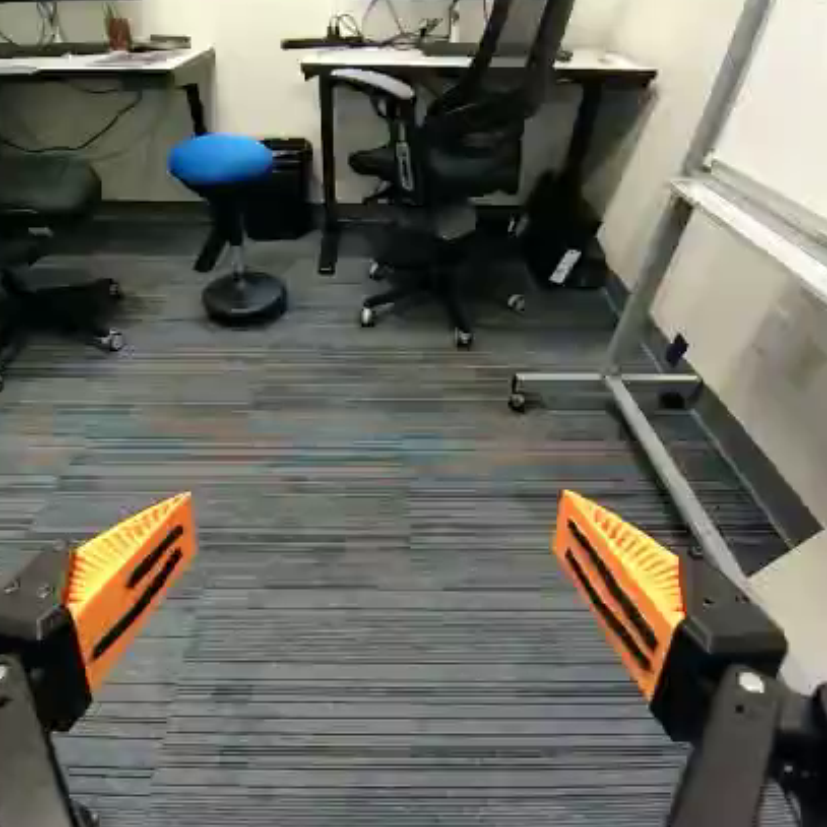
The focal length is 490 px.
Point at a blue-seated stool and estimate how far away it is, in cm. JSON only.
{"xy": [220, 167], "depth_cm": 145.0}
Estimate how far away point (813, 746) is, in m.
0.10
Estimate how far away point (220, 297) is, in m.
1.86
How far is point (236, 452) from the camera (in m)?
1.36
